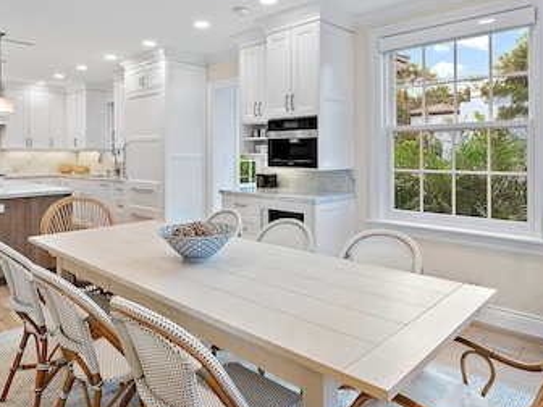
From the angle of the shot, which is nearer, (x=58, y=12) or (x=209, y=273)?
(x=209, y=273)

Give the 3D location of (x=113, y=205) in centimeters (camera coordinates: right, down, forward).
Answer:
(-238, 1, 663)

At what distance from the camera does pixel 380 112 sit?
12.7ft

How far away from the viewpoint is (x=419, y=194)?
12.5 ft

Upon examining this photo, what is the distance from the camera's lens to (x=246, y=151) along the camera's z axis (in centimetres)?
487

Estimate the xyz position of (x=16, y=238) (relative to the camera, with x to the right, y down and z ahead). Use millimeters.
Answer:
(-2589, 334, 4488)

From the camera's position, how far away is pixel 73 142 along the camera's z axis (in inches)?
310

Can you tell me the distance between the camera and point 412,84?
12.3 feet

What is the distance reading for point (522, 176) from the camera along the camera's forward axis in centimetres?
328

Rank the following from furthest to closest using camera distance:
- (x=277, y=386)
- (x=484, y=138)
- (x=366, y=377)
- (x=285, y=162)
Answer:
(x=285, y=162) > (x=484, y=138) > (x=277, y=386) > (x=366, y=377)

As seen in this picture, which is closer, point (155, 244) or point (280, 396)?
point (280, 396)

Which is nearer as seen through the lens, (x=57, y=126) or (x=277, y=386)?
(x=277, y=386)

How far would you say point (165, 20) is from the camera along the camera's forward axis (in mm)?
3950

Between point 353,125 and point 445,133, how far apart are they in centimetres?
80

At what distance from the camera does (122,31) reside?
4.32m

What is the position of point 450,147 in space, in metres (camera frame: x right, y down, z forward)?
(1.43, -0.46, 3.60)

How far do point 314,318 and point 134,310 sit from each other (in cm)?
58

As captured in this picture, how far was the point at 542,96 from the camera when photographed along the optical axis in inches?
120

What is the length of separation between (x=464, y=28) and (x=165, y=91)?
10.7ft

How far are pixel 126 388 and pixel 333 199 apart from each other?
241cm

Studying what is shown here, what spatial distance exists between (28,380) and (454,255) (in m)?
3.02

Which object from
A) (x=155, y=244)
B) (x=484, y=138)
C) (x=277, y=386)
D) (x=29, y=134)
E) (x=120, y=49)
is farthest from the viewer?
(x=29, y=134)

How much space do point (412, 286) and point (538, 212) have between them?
1.85 metres
